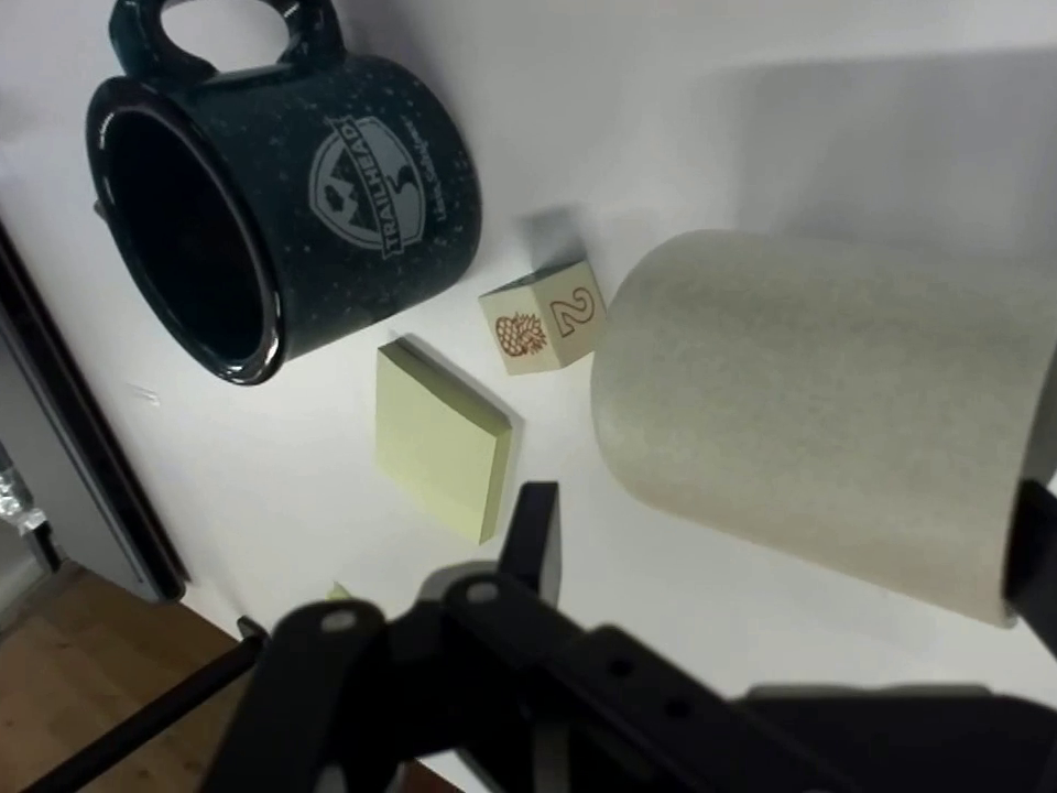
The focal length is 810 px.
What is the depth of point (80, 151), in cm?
50.4
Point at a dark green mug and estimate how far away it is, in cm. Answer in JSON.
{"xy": [284, 174], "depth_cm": 24.6}
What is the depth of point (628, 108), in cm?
24.4
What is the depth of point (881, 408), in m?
0.15
